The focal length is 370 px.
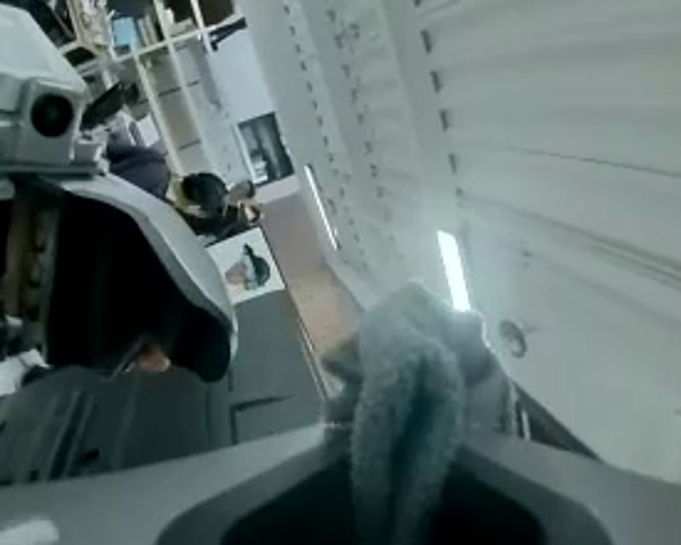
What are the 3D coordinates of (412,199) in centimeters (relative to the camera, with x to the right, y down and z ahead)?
(60.4, -61.9, 308.2)

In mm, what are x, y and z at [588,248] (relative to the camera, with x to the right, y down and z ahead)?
(1086, -86, 1428)

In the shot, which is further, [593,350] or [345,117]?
[345,117]

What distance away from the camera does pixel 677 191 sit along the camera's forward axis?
91.1cm

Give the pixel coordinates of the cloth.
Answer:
(404, 452)

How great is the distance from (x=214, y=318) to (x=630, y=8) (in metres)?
1.397

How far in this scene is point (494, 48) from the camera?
4.720ft

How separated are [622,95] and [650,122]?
5.41 inches

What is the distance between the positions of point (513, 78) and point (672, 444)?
6.006ft

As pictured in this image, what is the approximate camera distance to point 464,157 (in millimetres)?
2086

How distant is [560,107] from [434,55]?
0.947 metres

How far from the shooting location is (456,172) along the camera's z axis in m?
2.235

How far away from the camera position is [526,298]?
6.705 ft

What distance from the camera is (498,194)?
190.6 centimetres

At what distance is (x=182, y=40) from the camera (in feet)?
13.381

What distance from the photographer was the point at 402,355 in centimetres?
9.0

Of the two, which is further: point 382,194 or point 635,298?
point 382,194

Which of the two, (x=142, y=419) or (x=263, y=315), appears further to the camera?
(x=263, y=315)
